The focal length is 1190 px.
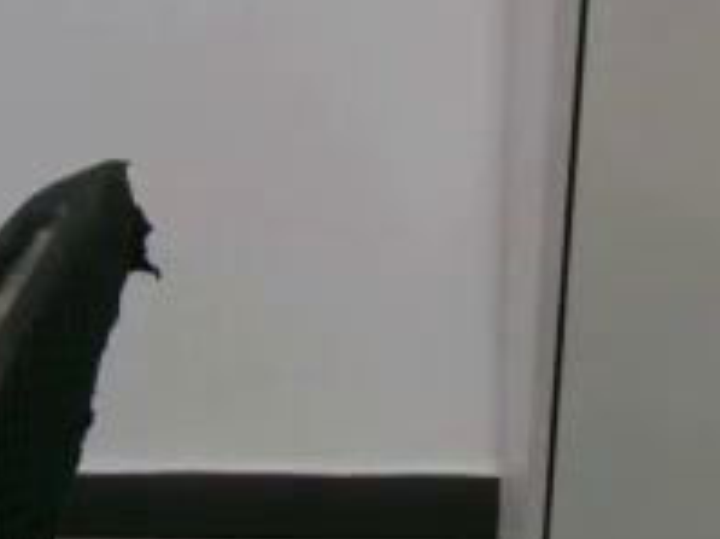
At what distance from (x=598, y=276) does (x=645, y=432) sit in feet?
0.296

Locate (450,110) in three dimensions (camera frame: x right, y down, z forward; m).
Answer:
(0.056, -0.096, 0.703)

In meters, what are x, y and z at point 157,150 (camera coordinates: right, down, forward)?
(-0.121, -0.073, 0.729)

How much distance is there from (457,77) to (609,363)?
10.43 inches

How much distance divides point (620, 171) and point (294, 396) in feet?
1.495

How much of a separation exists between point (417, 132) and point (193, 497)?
0.338 meters

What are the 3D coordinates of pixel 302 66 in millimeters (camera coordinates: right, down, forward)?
(-32, -119, 695)

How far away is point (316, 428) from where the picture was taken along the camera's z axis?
855 mm

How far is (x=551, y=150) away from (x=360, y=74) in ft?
0.970

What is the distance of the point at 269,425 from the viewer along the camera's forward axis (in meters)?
0.855

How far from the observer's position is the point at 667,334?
46.9 centimetres

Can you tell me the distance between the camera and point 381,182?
0.735 metres

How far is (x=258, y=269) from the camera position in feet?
2.553

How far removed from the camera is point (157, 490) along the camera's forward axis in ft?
2.881

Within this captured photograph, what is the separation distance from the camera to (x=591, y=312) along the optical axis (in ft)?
1.518

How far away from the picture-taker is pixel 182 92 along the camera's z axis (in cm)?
71.0

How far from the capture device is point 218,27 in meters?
0.686

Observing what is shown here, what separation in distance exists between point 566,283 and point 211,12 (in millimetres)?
317
